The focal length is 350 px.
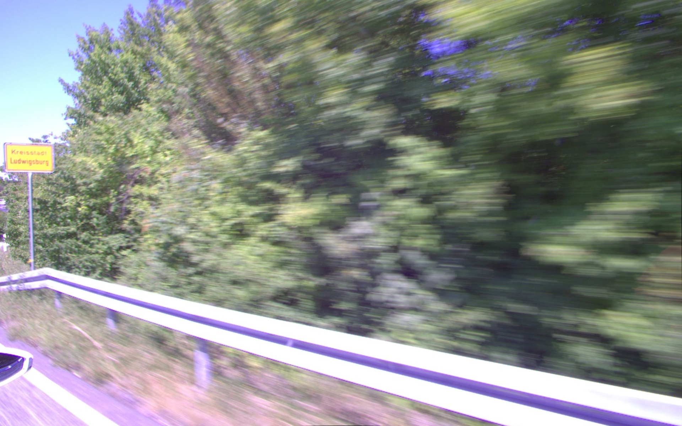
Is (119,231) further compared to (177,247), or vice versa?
(119,231)

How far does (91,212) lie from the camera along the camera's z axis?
890 cm

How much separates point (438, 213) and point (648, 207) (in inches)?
60.1

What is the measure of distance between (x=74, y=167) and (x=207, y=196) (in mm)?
5607

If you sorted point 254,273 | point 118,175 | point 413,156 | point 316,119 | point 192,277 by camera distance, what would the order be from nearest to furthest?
point 316,119 → point 413,156 → point 254,273 → point 192,277 → point 118,175

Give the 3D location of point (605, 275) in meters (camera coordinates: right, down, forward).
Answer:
(1.95, 0.40, 2.58)

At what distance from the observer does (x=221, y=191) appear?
5651 mm

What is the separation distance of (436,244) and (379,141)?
3.23 feet

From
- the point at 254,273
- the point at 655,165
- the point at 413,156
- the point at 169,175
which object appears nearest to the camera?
the point at 655,165

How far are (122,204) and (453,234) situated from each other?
9224mm

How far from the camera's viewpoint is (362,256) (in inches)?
118

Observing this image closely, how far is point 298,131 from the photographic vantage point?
5008mm

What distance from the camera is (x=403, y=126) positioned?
3.56 metres

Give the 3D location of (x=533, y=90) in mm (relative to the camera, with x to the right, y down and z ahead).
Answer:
(1086, -702, 1972)

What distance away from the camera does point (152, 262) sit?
5599 millimetres

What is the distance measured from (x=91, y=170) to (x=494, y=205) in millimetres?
9685

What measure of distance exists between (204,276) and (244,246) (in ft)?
3.76

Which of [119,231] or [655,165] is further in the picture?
[119,231]

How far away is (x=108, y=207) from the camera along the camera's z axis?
1052 cm

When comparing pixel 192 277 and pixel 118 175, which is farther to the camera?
pixel 118 175

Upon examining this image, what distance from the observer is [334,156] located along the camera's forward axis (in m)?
4.70

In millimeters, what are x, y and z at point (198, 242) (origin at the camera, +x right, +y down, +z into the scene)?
(-1983, 308, 4839)

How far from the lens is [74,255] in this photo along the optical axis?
8.35 meters
